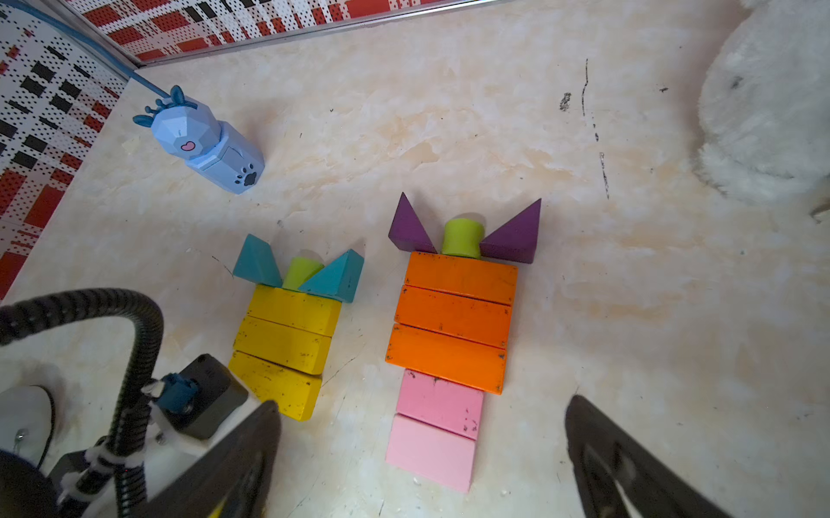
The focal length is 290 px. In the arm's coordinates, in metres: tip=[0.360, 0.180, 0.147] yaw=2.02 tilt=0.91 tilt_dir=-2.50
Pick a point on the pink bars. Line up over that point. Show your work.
Pink bars: at (437, 431)
Going straight down, the gripper lands at: (461, 408)
Gap right in the picture ≈ -0.018 m
Gap up in the picture ≈ -0.014 m
Picture right, in the arm's axes = (cos(yaw), sin(yaw)) = (cos(2.02), sin(2.02)) = (-0.434, 0.901)
Picture up, in the arm's axes = (-sin(yaw), cos(yaw)) = (-0.901, -0.434)
Move = gap right × picture right + gap up × picture up = -0.018 × (-0.434, 0.901) + (-0.014) × (-0.901, -0.434) = (0.020, -0.010) m
Goal = tip + move = (0.360, 0.180) + (0.020, -0.010) = (0.380, 0.170) m
Length of the move = √(0.020² + (-0.010)²) = 0.022 m
Lined up before the move (within 0.02 m)? 0.022 ≥ 0.02, so no
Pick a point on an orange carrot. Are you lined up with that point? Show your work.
Orange carrot: at (453, 319)
Going straight down, the gripper lands at: (461, 408)
Gap right in the picture ≈ -0.002 m
Gap up in the picture ≈ 0.058 m
Picture right, in the arm's axes = (cos(yaw), sin(yaw)) = (cos(2.02), sin(2.02)) = (-0.434, 0.901)
Picture up, in the arm's axes = (-sin(yaw), cos(yaw)) = (-0.901, -0.434)
Move = gap right × picture right + gap up × picture up = -0.002 × (-0.434, 0.901) + 0.058 × (-0.901, -0.434) = (-0.051, -0.027) m
Goal = tip + move = (0.360, 0.180) + (-0.051, -0.027) = (0.309, 0.153) m
Length of the move = √((-0.051)² + (-0.027)²) = 0.058 m
Lined up (within 0.02 m)? 0.058 ≥ 0.02, so no
